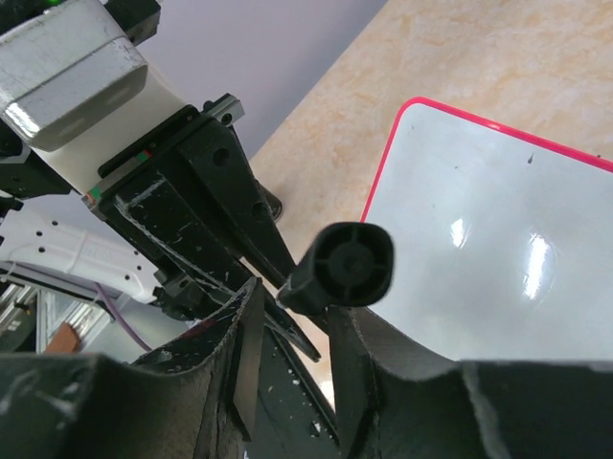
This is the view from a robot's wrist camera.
[request] Estimate the distance from the camera to pixel (396,435). [centimetres]
[reply] 6.4 centimeters
[request] What's the as-the-crow-flies distance from pixel (482,402) to pixel (336,79) (centimetres)?
[reply] 79.3 centimeters
[request] Need depth of pixel (482,402) from the camera. [centimetres]
[reply] 3.9 centimeters
